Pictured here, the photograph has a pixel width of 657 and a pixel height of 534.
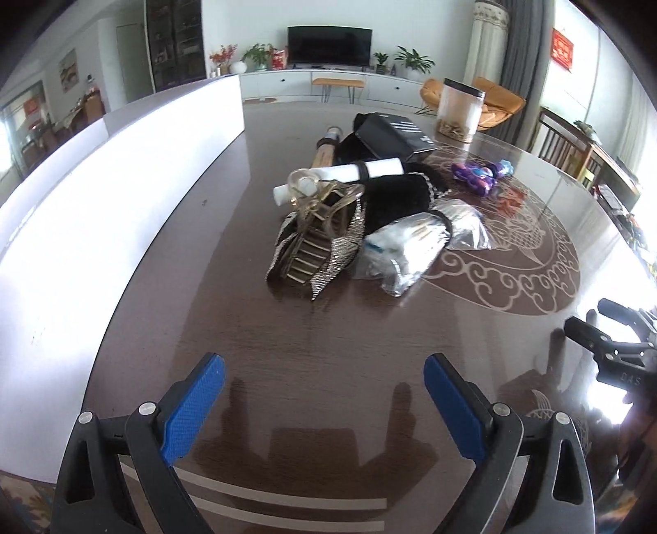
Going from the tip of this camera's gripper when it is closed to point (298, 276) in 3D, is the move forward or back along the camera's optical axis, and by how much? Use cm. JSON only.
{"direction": "forward", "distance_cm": 3.0}

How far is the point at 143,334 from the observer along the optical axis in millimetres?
138

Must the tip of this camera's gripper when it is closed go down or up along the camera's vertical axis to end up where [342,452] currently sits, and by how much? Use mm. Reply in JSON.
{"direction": "down", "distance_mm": 47}

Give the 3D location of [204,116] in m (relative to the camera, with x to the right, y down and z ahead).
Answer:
(-0.137, -0.198, 0.222)

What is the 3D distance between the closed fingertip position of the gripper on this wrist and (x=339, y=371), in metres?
0.01

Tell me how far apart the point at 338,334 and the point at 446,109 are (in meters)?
0.47

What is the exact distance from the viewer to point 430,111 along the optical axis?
5.329ft

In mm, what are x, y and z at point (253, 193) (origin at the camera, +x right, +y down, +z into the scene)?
(-66, -90, 229)

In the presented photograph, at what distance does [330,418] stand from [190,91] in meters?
0.31

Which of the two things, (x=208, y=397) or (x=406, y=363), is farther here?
(x=406, y=363)

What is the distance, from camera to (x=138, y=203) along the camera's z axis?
15.7 centimetres

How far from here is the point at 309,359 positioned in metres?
0.14

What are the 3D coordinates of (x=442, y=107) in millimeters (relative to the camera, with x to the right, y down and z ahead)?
(231, -342, 355)

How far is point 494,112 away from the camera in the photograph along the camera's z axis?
48.82 inches

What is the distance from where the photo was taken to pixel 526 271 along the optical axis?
0.18 meters

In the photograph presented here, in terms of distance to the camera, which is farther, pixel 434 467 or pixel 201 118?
pixel 201 118

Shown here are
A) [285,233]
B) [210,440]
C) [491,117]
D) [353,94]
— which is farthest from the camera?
[353,94]

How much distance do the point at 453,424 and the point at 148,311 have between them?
191 millimetres

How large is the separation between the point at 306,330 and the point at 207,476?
0.335 feet

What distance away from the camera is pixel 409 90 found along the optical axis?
1.94 metres

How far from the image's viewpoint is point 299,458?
0.340 ft

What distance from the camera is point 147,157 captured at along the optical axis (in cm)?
15.3

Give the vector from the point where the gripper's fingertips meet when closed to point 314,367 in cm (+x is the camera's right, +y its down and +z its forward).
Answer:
(-0.4, 1.0, 0.2)

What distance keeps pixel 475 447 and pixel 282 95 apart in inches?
118.87

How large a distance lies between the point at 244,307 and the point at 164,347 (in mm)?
60

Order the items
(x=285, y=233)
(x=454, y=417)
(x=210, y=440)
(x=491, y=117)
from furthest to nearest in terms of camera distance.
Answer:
(x=491, y=117), (x=285, y=233), (x=210, y=440), (x=454, y=417)
